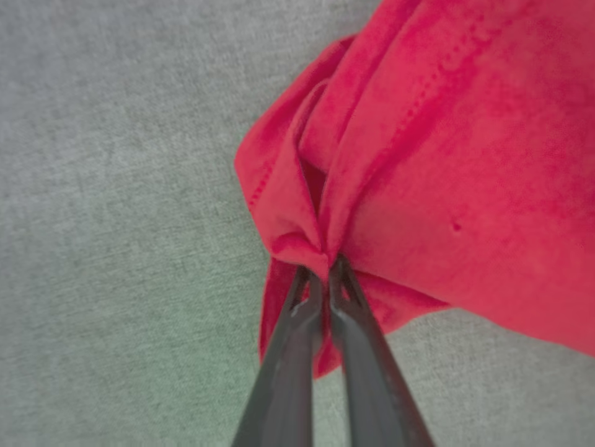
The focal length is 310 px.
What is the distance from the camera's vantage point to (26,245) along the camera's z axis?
0.107 meters

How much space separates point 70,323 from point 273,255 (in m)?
0.076

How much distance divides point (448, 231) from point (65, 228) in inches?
4.97

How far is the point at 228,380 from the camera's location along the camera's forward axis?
0.111 metres

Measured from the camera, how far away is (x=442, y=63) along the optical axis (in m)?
0.083

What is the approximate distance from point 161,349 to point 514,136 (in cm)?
13.9

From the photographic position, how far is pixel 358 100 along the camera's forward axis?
3.39 inches

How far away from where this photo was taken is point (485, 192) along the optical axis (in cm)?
9.4

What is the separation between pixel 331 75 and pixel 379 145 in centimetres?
2.6

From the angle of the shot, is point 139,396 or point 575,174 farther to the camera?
point 139,396

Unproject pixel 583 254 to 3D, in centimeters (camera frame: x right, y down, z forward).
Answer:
(10.1, 1.1, 9.6)

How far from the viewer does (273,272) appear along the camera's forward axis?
0.328 feet

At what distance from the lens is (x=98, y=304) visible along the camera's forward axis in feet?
0.355

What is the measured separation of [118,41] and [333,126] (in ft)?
0.239

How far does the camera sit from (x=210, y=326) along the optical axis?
0.354 feet

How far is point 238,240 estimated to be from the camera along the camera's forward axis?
0.335 feet

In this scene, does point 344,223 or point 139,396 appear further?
point 139,396

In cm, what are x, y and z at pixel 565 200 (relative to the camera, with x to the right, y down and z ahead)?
(9.2, -0.8, 9.4)

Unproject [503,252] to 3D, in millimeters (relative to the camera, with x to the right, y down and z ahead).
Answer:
(70, 10, 97)

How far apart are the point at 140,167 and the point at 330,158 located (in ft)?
0.199

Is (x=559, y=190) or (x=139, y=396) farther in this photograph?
(x=139, y=396)
